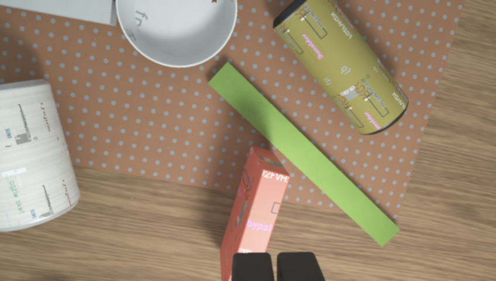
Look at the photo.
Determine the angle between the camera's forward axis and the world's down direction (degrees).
about 13 degrees
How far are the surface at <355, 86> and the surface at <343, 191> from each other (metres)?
about 0.12 metres
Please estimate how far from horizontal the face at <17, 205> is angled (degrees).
about 12 degrees
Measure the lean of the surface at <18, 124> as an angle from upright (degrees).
about 53 degrees
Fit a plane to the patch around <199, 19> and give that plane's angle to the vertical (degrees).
about 90 degrees
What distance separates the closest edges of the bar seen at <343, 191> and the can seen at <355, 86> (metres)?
about 0.04 metres
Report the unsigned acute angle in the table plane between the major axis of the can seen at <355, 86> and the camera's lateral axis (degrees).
about 49 degrees
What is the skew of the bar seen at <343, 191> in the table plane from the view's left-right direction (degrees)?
about 44 degrees
